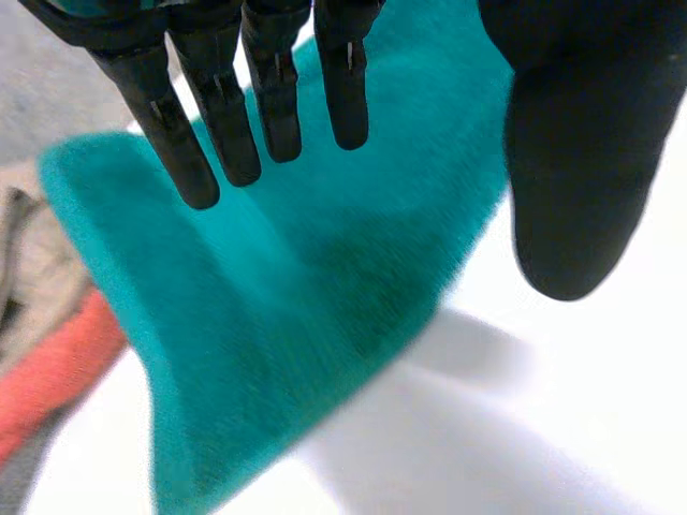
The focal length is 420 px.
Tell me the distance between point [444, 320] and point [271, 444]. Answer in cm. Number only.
8.6
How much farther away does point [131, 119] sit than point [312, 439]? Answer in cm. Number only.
45.1
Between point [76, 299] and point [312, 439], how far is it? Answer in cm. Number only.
17.9
